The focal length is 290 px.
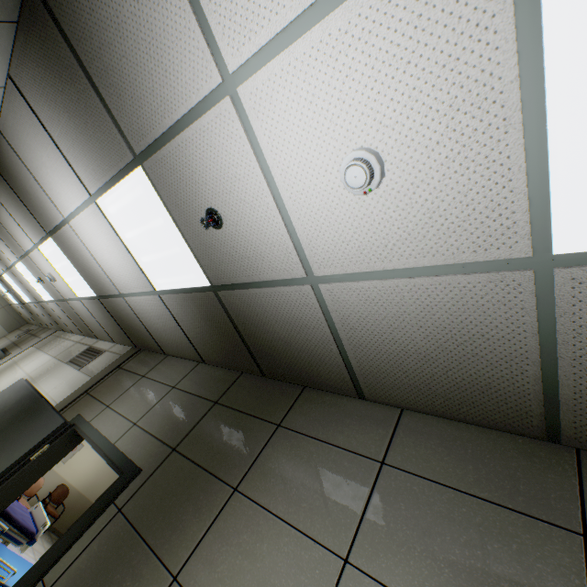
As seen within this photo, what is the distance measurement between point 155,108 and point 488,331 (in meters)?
2.00

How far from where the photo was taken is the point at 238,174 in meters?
1.54

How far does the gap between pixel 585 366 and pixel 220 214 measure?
6.10 ft

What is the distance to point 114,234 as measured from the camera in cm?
278

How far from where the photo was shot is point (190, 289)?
259 cm

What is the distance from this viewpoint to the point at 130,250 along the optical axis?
2.79m

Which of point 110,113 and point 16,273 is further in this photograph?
point 16,273

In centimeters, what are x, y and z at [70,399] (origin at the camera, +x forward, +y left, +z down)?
(403, 306, 145)

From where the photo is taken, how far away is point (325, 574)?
52.4 inches

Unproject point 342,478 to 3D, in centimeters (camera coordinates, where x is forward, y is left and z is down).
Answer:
(167, -28, 105)

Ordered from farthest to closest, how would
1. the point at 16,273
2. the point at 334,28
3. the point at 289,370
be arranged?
the point at 16,273
the point at 289,370
the point at 334,28

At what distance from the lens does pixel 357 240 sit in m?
1.37

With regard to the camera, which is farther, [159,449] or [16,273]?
[16,273]

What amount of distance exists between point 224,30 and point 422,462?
2210 millimetres

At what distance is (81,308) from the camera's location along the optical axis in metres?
5.33

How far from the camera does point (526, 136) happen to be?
34.1 inches

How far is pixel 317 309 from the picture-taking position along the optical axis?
1.79m

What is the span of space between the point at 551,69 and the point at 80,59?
90.0 inches

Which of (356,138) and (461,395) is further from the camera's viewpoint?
(461,395)

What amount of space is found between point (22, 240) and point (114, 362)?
2.63 m

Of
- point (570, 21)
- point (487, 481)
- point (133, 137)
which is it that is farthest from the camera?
point (133, 137)

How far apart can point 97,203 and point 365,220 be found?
2.52 metres

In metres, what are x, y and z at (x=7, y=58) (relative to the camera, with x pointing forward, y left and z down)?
(2.09, 2.04, -1.68)
